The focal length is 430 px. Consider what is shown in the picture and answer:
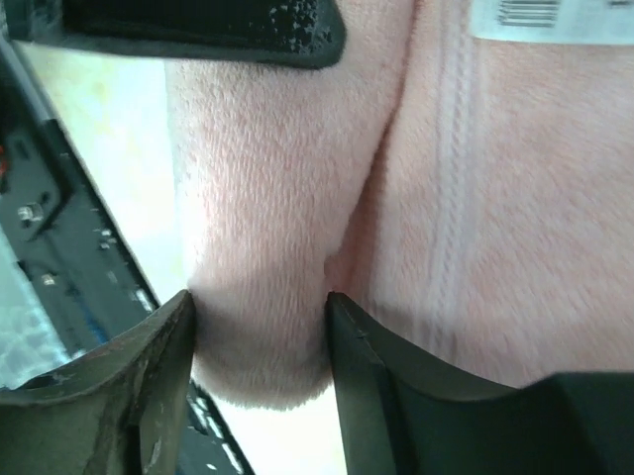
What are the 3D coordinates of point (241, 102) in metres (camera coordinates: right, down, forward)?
(-0.021, -0.037, 0.115)

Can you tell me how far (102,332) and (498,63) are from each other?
0.28 metres

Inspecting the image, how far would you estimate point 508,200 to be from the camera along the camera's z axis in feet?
0.42

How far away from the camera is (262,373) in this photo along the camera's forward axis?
0.13m

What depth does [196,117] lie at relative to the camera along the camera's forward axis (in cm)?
11.8

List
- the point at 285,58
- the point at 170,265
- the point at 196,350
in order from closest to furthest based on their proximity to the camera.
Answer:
the point at 285,58 → the point at 196,350 → the point at 170,265

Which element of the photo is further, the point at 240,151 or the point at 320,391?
the point at 320,391

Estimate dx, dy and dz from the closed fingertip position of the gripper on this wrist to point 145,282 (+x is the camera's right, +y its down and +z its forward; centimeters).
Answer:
(-8.6, 0.6, 10.1)

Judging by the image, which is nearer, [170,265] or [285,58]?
[285,58]

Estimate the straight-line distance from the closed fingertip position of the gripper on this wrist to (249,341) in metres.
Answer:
0.02

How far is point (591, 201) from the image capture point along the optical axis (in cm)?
11.9

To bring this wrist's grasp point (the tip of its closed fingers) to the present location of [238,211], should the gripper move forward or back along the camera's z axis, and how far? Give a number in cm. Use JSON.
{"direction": "back", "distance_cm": 2.7}

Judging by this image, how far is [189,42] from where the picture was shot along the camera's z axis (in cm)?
9.5

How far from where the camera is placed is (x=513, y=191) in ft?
0.41

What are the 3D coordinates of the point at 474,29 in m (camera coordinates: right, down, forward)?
(0.042, -0.057, 0.120)

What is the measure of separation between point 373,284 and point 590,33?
0.303ft

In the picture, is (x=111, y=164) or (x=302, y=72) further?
(x=111, y=164)

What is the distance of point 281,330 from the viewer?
0.13 metres

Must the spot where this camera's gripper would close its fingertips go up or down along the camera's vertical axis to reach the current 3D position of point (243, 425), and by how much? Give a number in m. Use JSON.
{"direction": "down", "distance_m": 0.085}

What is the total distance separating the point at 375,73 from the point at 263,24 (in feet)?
0.12

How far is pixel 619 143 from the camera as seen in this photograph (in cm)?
11.4

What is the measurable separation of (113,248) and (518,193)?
22.3 cm

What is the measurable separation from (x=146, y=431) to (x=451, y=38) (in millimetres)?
125

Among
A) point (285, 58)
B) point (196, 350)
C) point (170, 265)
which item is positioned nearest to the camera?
point (285, 58)

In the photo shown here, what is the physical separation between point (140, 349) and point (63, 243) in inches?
9.14

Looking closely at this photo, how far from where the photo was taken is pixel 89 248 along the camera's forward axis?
0.26 m

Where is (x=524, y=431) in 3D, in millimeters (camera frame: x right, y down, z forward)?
(19, 18, 41)
